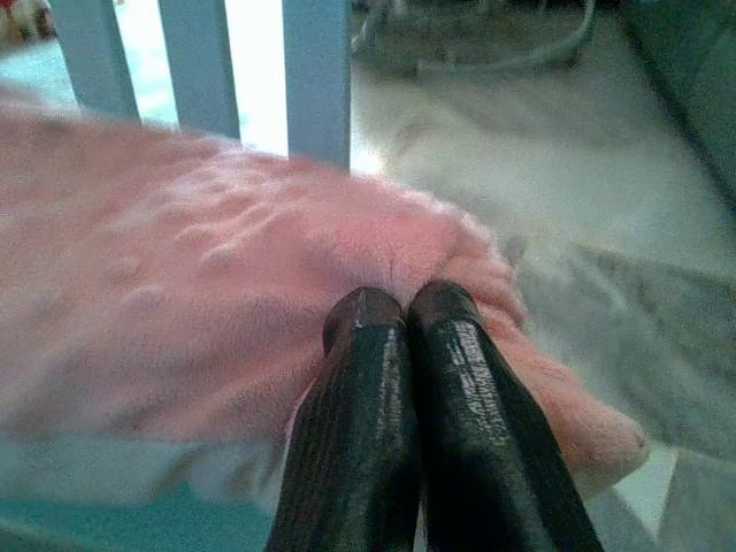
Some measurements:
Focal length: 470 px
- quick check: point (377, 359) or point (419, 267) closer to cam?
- Point (377, 359)
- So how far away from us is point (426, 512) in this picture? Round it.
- 6 centimeters
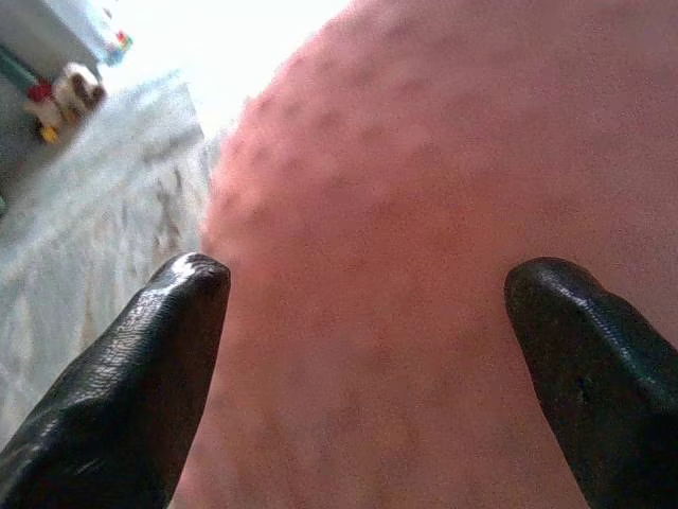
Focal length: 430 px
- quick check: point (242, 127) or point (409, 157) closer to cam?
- Point (409, 157)
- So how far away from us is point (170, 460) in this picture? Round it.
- 7 centimeters
